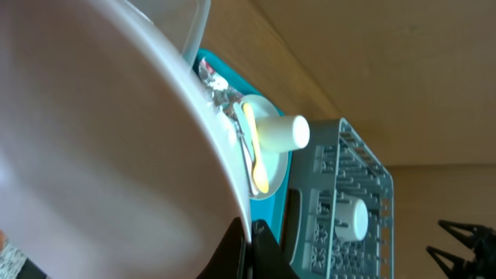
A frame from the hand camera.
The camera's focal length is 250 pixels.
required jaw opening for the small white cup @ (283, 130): 6.1cm
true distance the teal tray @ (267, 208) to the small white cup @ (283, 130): 16.0cm
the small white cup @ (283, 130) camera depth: 43.0cm
